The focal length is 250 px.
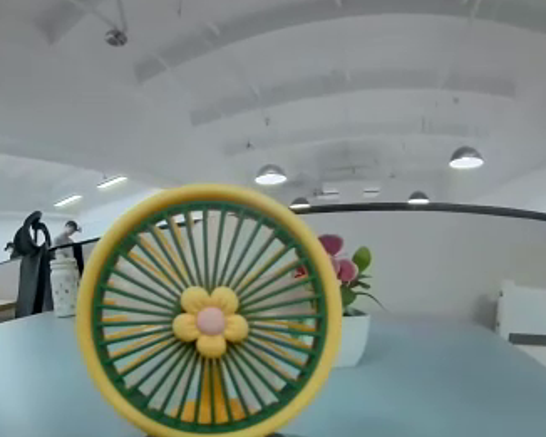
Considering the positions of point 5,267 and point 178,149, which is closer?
point 5,267

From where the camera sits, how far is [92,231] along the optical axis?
5.643m

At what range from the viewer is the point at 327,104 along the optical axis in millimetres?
4525

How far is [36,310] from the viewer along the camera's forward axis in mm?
659

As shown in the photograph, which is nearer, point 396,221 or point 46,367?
point 46,367

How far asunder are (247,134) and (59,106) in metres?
3.391

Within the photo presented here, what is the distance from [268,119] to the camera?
482.6 centimetres

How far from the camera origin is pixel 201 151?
5140 mm

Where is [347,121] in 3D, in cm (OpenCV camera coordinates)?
(141.0, -186.1, 499.3)

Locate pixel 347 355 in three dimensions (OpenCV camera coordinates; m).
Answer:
(0.093, 0.152, 0.263)

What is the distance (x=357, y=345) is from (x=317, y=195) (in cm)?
635.2

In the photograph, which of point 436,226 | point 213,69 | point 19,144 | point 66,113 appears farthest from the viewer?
point 213,69

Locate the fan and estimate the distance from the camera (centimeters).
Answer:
(206, 332), 7.4 centimeters

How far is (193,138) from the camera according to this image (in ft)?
15.947

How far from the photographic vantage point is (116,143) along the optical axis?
3.195m

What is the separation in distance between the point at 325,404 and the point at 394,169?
6.627 m

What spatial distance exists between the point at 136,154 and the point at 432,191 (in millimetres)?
6046

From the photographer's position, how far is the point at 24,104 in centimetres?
195.0
